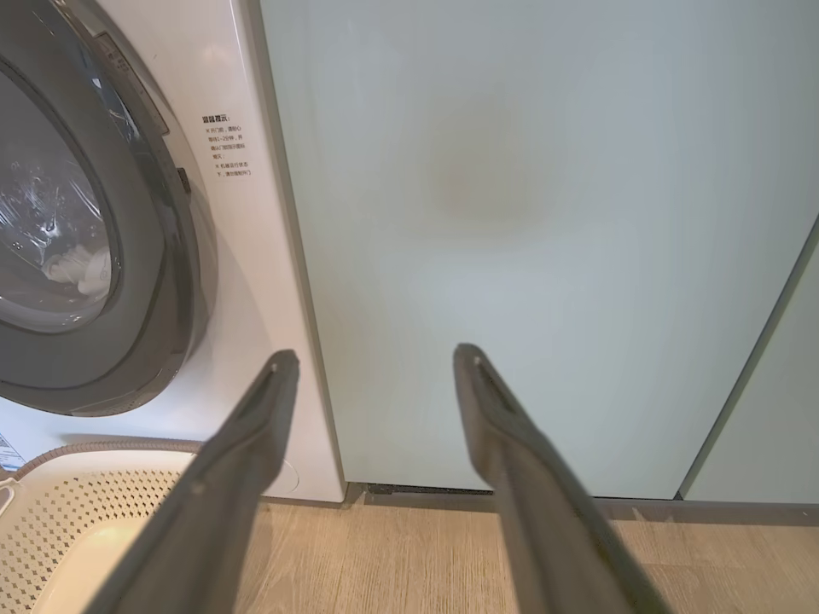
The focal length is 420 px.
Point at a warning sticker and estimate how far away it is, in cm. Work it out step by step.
Pixel: (226, 139)
Opposite edges: (219, 114), (235, 179)
Apparent size = sqrt((235 - 219)^2 + (179 - 114)^2) = 67 px
Actual size ≈ 4.9 cm
Depth = focal length * actual size / apparent size = 420 * 4.9 / 67 = 30.7 cm
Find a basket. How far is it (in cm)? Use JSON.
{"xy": [90, 489], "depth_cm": 58.2}
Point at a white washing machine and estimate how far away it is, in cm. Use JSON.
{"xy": [130, 96], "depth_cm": 28.1}
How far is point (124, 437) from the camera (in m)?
0.569
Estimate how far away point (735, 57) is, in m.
0.259
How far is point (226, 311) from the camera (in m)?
0.419
